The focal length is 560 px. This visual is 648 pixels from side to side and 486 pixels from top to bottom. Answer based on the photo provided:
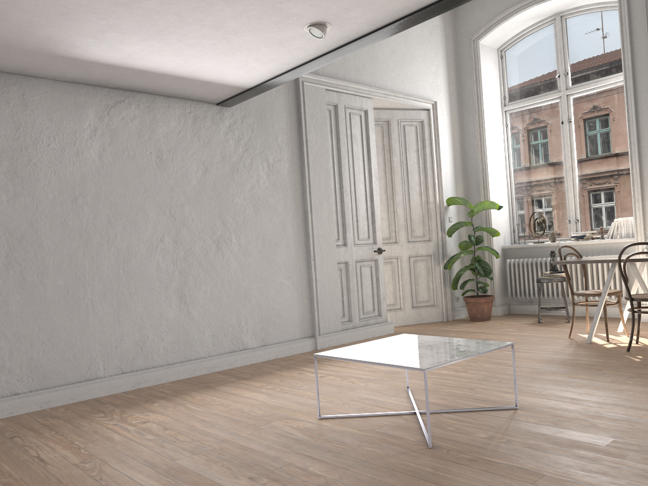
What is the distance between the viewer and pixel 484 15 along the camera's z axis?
7.57 meters

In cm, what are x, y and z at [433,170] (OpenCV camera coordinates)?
(145, -102, 744)

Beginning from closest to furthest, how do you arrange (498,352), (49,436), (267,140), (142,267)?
(49,436) < (142,267) < (498,352) < (267,140)

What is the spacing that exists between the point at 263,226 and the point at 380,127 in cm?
254

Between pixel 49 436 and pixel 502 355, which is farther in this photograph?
pixel 502 355

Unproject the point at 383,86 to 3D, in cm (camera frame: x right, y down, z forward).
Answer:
(72, -197, 684)

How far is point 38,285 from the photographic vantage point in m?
4.15

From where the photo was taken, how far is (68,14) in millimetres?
3208

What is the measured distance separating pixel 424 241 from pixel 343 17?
168 inches

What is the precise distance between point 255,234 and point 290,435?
2.67 m

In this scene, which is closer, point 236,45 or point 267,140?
point 236,45

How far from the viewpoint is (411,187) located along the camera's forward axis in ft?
24.1

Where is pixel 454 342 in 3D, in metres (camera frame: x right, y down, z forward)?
(0.81, 0.59, 3.50)

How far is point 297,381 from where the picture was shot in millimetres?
4465

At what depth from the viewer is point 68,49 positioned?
371 cm

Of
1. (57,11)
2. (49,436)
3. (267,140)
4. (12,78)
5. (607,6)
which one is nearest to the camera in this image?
(57,11)

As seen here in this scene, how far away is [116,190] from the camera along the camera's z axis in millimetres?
4576

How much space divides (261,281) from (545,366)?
8.71ft

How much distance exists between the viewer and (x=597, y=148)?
23.1 feet

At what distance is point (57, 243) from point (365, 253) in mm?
3366

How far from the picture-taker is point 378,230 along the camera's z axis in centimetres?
667

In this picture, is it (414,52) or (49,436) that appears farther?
(414,52)

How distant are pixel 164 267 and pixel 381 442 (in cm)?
266
